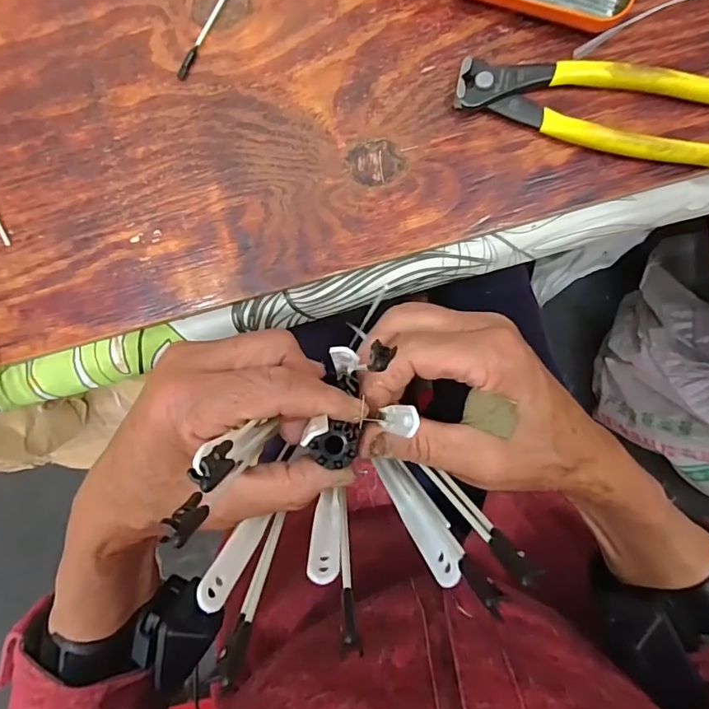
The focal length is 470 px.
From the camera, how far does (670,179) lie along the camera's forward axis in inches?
10.23

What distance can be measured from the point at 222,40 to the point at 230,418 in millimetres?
229

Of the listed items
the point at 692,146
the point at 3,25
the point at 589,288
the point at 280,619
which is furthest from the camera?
the point at 589,288

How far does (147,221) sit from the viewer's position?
0.275 meters

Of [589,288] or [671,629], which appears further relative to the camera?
[589,288]

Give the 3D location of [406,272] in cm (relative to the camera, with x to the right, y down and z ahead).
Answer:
(3.1, -5.3, 28.7)

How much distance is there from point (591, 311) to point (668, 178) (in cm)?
84.5

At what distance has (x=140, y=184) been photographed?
273 mm

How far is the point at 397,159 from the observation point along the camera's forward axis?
0.264m

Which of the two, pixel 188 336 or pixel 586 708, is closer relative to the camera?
pixel 586 708

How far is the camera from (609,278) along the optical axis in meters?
1.016

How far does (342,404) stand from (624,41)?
0.260m

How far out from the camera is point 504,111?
0.252 metres

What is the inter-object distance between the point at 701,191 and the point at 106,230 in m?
0.361

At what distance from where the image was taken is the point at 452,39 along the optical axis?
256 mm

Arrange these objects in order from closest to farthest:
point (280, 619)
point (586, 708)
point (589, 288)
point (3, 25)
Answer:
point (586, 708), point (3, 25), point (280, 619), point (589, 288)

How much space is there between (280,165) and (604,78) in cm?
18.6

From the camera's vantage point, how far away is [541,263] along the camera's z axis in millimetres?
837

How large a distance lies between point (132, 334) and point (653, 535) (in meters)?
0.321

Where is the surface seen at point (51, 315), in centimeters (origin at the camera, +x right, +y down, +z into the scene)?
(-18.7, -2.6, 28.1)

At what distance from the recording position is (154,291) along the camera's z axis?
0.277 m

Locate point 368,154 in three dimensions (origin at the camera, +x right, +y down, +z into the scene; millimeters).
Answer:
(8, -120, 265)

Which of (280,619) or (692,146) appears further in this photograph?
(280,619)
